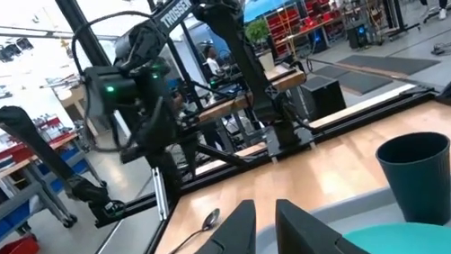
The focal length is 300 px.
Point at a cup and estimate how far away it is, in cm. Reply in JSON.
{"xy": [416, 170], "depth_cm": 33.5}
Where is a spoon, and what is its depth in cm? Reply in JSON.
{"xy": [210, 221], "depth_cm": 62.5}
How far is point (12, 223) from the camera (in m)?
2.569
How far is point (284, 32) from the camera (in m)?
5.054
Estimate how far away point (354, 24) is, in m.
5.097
